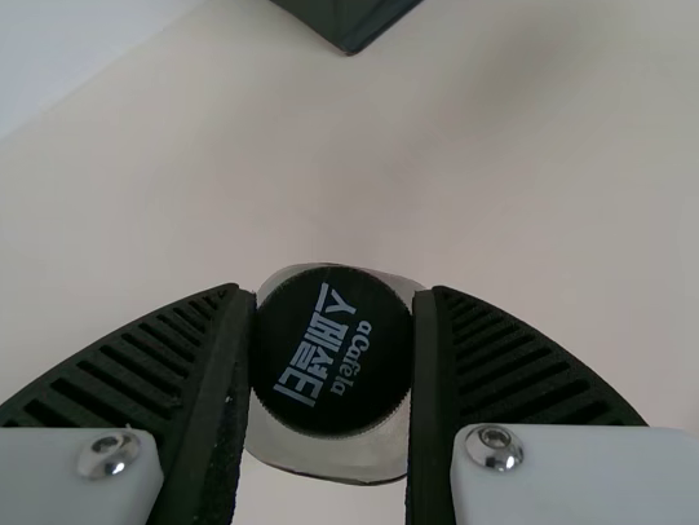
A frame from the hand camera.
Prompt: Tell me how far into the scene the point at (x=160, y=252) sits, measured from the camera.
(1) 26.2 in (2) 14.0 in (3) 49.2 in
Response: 2

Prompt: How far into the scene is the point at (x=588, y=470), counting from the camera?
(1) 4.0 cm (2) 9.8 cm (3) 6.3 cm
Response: 3

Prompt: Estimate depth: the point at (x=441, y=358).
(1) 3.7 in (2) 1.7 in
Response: 1

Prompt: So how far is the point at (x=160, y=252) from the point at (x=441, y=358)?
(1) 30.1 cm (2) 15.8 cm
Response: 1

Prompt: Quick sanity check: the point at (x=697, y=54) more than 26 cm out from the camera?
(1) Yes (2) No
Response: 1

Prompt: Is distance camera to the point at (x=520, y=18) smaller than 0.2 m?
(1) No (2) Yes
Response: 1

